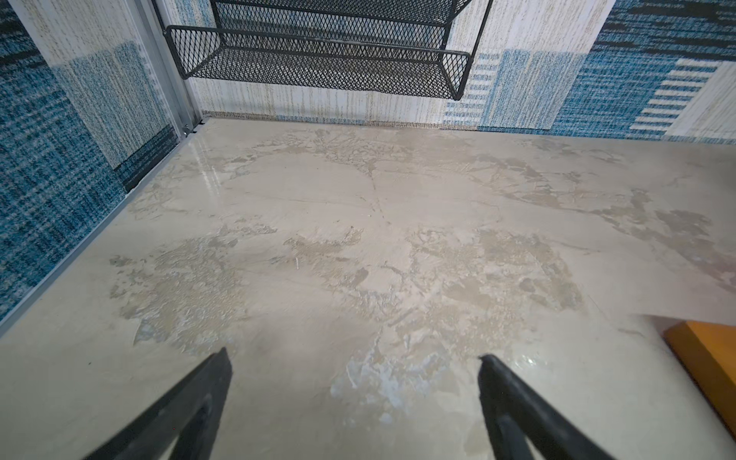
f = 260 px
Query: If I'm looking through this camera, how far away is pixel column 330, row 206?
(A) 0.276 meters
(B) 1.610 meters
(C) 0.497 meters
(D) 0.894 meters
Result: A
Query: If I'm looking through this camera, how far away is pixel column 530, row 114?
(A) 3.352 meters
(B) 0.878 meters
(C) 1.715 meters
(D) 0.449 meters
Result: D
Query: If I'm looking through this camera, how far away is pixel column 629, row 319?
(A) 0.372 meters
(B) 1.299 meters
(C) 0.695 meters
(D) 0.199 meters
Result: D
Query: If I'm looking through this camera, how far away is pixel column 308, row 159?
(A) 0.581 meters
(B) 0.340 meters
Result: B
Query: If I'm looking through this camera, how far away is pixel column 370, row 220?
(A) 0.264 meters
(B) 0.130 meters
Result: A
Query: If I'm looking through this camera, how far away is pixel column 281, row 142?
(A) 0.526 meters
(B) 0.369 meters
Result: B
